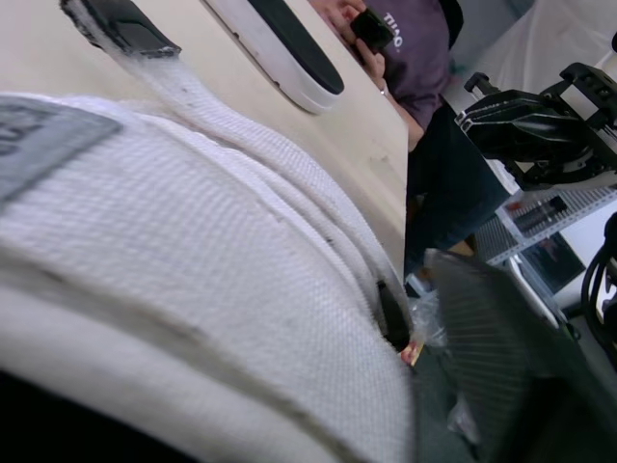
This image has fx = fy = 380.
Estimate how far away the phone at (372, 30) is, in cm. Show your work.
Real size ≈ 5.5 cm
Edge pixels: (363, 40), (383, 19)
Size in the image = √((383 - 363)² + (40 - 19)²) = 29 px
Depth = focal length × real size / size in the image = 380 × 5.5 / 29 = 72.1 cm
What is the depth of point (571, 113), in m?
0.181
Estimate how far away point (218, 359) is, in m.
0.066
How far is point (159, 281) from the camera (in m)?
0.065
